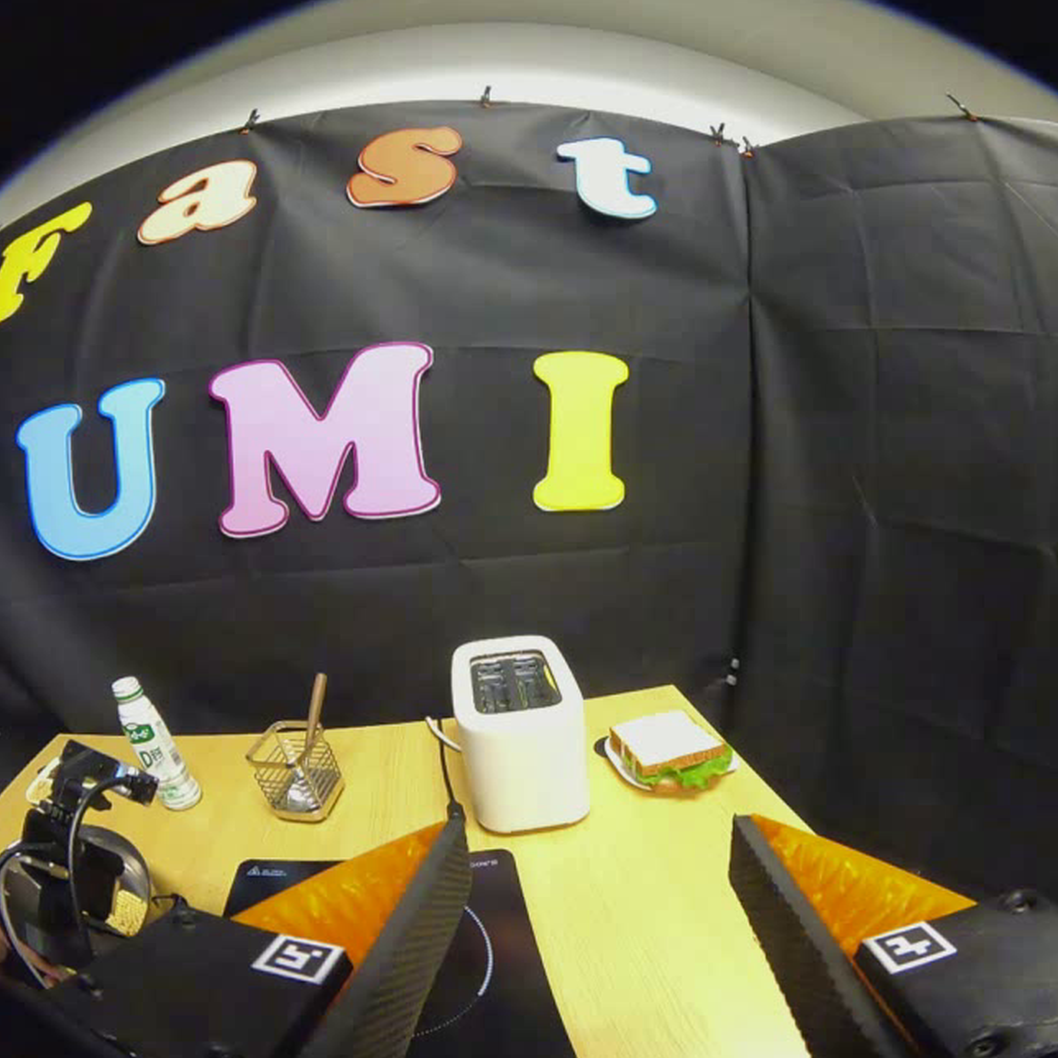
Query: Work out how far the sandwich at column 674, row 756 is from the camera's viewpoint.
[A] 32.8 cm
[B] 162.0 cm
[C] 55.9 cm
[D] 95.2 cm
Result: C
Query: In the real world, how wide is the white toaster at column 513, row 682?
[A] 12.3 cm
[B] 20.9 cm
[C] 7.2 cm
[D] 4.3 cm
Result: A
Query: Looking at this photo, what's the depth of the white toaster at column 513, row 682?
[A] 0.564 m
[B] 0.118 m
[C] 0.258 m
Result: A
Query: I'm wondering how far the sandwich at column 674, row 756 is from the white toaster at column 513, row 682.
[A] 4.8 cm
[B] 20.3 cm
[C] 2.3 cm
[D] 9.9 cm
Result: B
